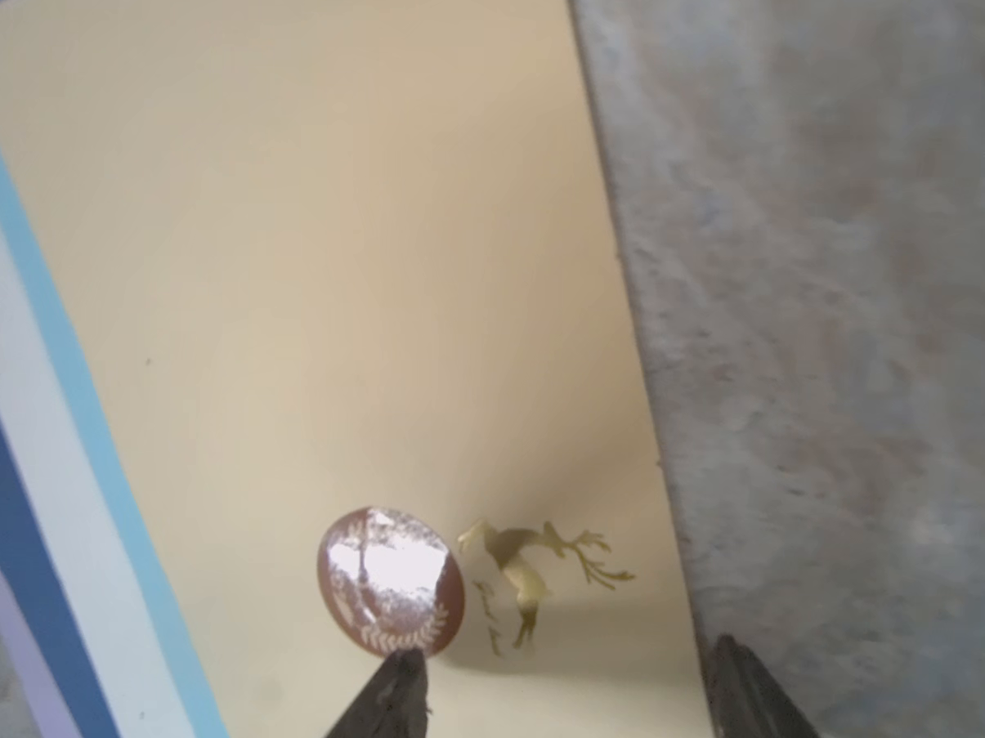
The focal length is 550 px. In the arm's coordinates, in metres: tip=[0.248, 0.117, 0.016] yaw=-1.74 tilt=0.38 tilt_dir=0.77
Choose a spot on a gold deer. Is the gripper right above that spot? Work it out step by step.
Gold deer: at (512, 547)
Where the gripper would land: (582, 633)
Offset right in the image: about -0.014 m
Offset up in the image: about 0.014 m
Image right, in the arm's axes = (cos(yaw), sin(yaw)) = (cos(-1.74), sin(-1.74)) = (-0.168, -0.986)
Image up, in the arm's axes = (-sin(yaw), cos(yaw)) = (0.986, -0.168)
Move = offset right * image right + offset up * image up = -0.014 * (-0.168, -0.986) + 0.014 * (0.986, -0.168) = (0.016, 0.011) m
Target = tip + move = (0.248, 0.117) + (0.016, 0.011) = (0.264, 0.128) m
Length of the move = sqrt(0.016^2 + 0.011^2) = 0.019 m
Lined up (within 0.02 m)? 0.019 < 0.02, so yes
